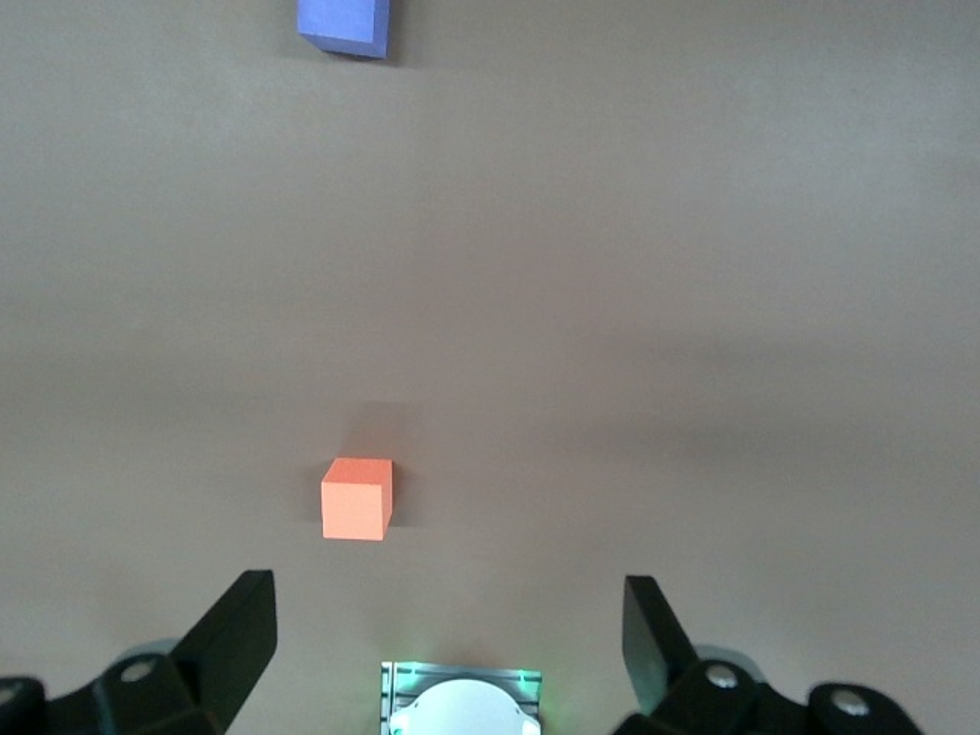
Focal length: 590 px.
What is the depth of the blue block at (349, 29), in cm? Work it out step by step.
Actual size ≈ 7.3 cm
Endpoints: (297, 29), (388, 29)
Apparent size = 388 - 297 = 91 px
Depth = focal length × actual size / apparent size = 590 × 7.3 / 91 = 47.3 cm
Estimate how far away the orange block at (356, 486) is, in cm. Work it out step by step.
Actual size ≈ 8.1 cm
Endpoints: (355, 538), (358, 458)
Apparent size = √((358 - 355)² + (538 - 458)²) = 80 px
Depth = focal length × actual size / apparent size = 590 × 8.1 / 80 = 59.7 cm
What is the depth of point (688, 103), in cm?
53.2
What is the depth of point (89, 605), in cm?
69.1
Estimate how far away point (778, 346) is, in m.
0.60
